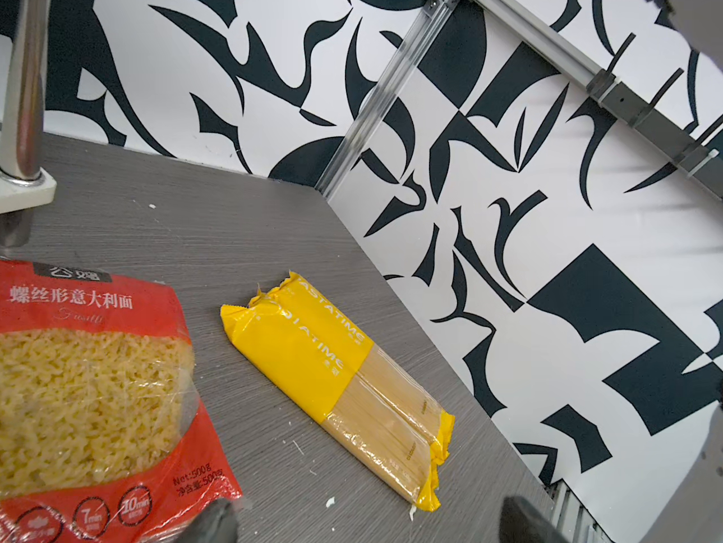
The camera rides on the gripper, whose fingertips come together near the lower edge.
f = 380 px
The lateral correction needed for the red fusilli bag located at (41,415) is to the left.
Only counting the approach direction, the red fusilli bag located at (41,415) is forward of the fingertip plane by 12cm.
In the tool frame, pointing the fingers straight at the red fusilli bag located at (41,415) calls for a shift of 20cm left and 7cm down.
